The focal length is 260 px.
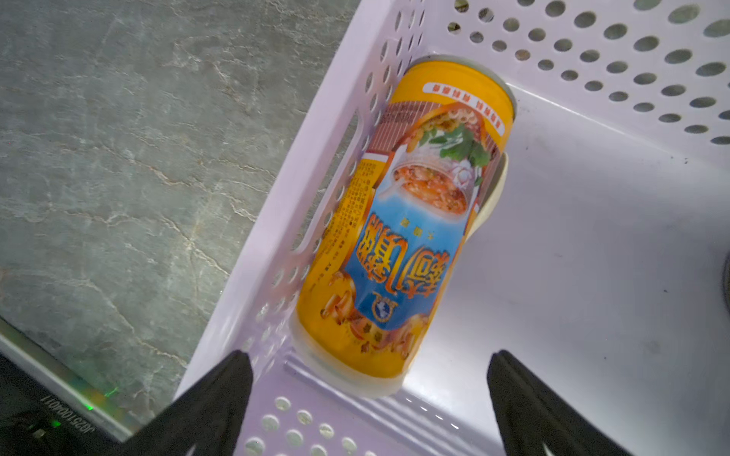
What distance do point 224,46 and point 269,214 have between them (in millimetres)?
176

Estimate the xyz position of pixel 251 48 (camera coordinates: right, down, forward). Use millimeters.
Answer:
(-86, -121, 191)

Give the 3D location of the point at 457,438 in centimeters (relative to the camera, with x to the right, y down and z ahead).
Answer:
(5.6, 12.5, 15.9)

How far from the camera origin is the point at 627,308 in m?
0.158

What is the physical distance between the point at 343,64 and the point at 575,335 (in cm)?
19.4

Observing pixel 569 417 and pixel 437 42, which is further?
pixel 437 42

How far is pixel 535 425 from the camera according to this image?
0.072 meters

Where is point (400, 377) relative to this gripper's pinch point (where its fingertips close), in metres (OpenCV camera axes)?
(0.014, 0.013, 0.018)

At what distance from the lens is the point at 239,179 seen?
0.603 feet

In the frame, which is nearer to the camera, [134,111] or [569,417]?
[569,417]

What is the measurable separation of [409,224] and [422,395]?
0.117m

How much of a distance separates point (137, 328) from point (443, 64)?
25.1 centimetres

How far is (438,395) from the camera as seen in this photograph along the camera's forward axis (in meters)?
0.163

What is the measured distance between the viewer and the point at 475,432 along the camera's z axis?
0.159 meters

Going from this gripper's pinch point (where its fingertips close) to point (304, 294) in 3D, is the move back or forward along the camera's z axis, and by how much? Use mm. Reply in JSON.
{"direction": "forward", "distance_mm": 21}

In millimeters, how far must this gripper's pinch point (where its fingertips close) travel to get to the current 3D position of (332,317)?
23

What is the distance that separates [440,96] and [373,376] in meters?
0.119

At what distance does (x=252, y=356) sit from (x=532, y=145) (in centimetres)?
20.0

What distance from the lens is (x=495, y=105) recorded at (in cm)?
12.1

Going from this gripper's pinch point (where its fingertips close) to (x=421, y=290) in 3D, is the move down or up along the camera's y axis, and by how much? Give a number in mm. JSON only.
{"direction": "up", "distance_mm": 23}

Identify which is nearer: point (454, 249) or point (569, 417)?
point (569, 417)

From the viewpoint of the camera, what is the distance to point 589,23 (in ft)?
0.419

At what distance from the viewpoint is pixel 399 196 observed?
0.111m

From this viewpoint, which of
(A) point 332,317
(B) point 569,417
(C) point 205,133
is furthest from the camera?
(C) point 205,133

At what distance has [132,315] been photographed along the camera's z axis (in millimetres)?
182

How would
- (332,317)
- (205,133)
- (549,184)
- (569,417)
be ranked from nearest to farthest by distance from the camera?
(569,417) < (332,317) < (549,184) < (205,133)

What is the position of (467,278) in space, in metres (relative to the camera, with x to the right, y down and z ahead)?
(0.066, 0.034, 0.167)
